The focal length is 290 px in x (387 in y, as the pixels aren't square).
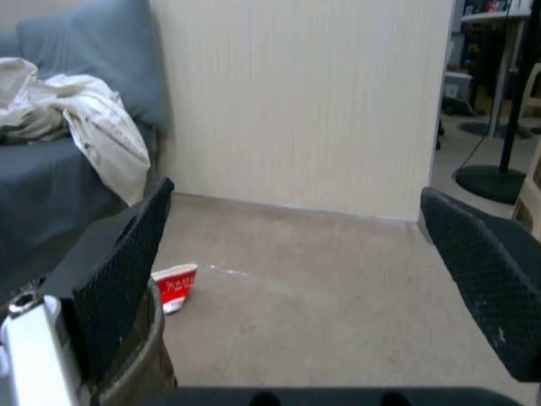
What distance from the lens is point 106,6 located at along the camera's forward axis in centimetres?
111.2

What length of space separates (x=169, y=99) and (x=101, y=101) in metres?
0.28

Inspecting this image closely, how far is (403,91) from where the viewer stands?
106.5 cm

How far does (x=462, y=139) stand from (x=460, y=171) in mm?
856

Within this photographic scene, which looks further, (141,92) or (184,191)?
(184,191)

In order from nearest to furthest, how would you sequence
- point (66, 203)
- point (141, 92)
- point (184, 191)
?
point (66, 203) → point (141, 92) → point (184, 191)

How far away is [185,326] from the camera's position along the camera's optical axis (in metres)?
0.76

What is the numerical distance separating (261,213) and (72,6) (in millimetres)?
1068

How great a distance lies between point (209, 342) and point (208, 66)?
843 mm

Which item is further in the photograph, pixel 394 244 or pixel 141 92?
pixel 141 92

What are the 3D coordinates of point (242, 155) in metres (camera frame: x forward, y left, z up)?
(1.280, 0.119, 0.155)

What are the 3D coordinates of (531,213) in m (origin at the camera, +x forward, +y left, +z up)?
(1.046, -0.950, -0.029)

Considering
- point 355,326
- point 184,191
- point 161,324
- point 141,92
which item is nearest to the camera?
point 161,324

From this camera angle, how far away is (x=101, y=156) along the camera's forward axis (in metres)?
0.99

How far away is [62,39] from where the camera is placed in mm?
1182

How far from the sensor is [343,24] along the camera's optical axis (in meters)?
1.05

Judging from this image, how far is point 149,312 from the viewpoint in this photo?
1.490ft

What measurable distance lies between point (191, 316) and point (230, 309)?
0.10 metres

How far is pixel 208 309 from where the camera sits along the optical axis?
80.6cm

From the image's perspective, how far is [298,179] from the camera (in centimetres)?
124.8

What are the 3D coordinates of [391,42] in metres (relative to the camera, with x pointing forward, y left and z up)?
(1.034, -0.433, 0.428)

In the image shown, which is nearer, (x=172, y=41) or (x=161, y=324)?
(x=161, y=324)

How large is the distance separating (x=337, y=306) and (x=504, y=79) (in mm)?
2363
